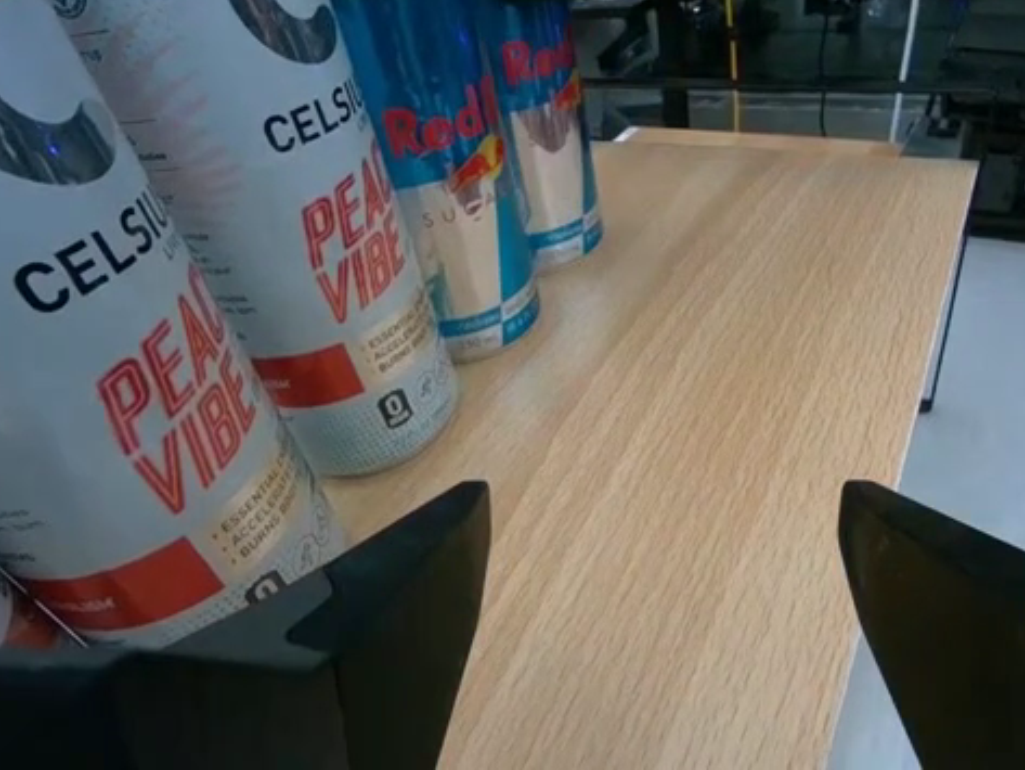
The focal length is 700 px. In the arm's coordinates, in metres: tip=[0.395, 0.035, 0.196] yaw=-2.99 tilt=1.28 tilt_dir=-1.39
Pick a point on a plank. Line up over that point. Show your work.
Plank: at (742, 402)
Where the gripper would land: (675, 692)
Gap right in the picture: about 0.027 m
Gap up in the picture: about 0.086 m
Picture right, in the arm's axes = (cos(yaw), sin(yaw)) = (cos(-2.99), sin(-2.99)) = (-0.989, -0.151)
Picture up, in the arm's axes = (-sin(yaw), cos(yaw)) = (0.151, -0.989)
Move = gap right * picture right + gap up * picture up = 0.027 * (-0.989, -0.151) + 0.086 * (0.151, -0.989) = (-0.014, -0.089) m
New position = tip + move = (0.395, 0.035) + (-0.014, -0.089) = (0.381, -0.054) m
Distance to move = sqrt((-0.014)^2 + (-0.089)^2) = 0.090 m
Lined up before the move (within 0.02 m)? 0.090 >= 0.02, so no
